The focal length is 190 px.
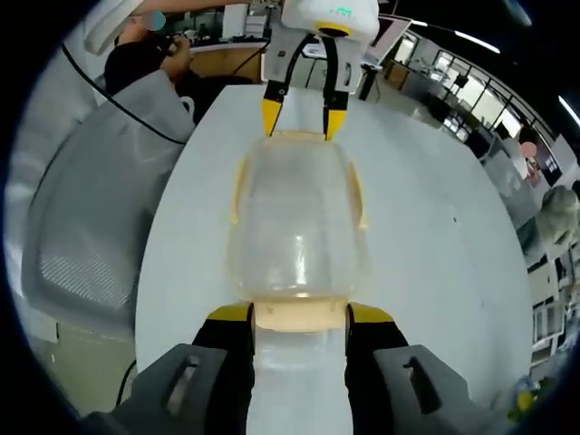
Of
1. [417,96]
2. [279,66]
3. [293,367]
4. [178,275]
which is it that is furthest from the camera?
[417,96]

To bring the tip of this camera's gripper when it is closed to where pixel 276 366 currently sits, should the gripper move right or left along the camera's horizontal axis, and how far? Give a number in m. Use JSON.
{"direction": "left", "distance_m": 0.035}

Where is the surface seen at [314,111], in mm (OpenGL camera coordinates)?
(47, 292, -456)

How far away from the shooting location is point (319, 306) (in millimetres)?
119

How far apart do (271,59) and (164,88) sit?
283 mm

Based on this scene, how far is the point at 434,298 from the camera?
0.791 ft

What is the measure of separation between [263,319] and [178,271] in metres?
0.162

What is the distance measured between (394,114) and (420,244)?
21.94 inches

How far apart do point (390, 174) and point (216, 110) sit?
45.4 centimetres

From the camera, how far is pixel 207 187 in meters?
0.281

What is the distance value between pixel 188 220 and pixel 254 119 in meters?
0.287

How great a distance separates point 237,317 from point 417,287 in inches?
11.01

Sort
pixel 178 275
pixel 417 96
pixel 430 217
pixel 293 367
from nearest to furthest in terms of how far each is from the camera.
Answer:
pixel 293 367
pixel 178 275
pixel 430 217
pixel 417 96

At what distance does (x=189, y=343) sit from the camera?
16.7cm

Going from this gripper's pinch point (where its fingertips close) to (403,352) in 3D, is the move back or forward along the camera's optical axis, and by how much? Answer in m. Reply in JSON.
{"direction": "back", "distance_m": 0.073}

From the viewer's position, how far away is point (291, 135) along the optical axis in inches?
7.90

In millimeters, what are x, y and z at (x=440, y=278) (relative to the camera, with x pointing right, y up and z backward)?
(257, -104, -262)

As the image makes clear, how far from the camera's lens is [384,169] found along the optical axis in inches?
14.78

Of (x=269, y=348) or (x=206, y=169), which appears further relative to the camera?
(x=206, y=169)

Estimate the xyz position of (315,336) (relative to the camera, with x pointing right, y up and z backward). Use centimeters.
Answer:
(2.2, -13.8, -19.8)

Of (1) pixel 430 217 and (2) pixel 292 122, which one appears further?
(2) pixel 292 122

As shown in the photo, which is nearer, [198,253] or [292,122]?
[198,253]

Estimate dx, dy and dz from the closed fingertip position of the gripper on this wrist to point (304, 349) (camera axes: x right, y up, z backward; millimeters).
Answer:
(-2, -96, -61)

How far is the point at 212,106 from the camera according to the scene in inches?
16.50

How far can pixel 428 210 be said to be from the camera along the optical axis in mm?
339

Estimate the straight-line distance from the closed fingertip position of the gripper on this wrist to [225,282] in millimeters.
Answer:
134

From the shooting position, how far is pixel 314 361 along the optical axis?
0.597ft
